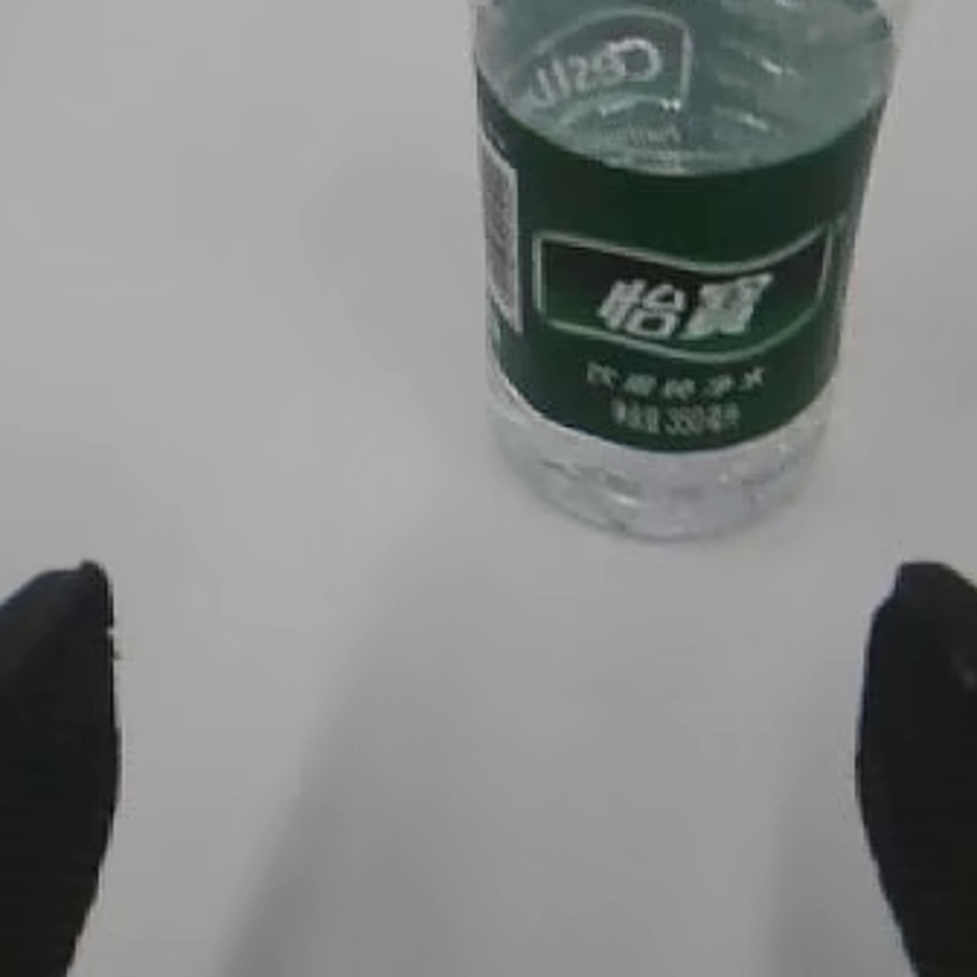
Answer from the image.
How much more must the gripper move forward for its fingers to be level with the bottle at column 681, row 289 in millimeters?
About 76mm.
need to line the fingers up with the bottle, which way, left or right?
Right.
